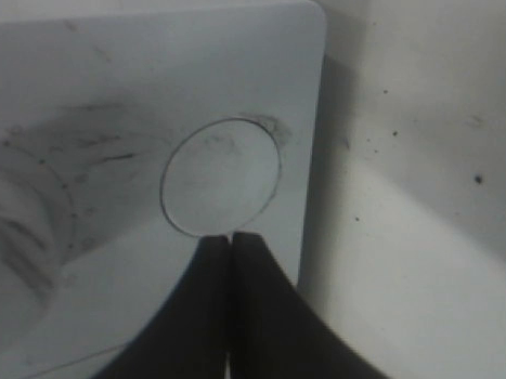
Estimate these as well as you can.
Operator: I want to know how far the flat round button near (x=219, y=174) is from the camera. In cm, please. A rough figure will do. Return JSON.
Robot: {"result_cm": 14}
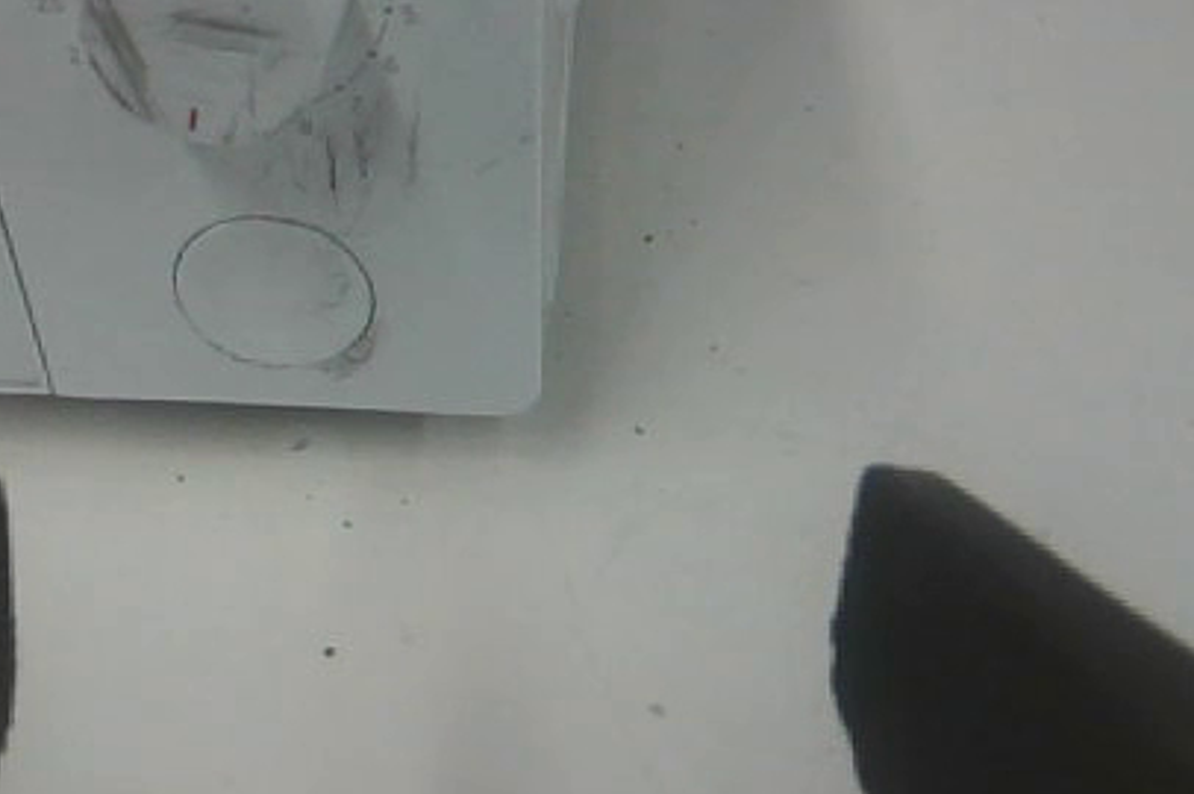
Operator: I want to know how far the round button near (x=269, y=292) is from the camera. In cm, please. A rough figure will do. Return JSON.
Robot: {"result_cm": 26}
